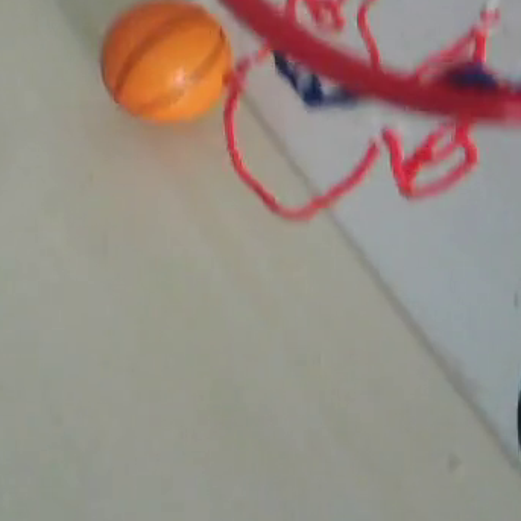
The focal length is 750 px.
<question>What does the arm have to do, in the gripper's frame, to bring its fingertips to the orange ball at [167, 49]?</question>
<answer>left: 1.0 in / up: 0.4 in / forward: 8.7 in</answer>
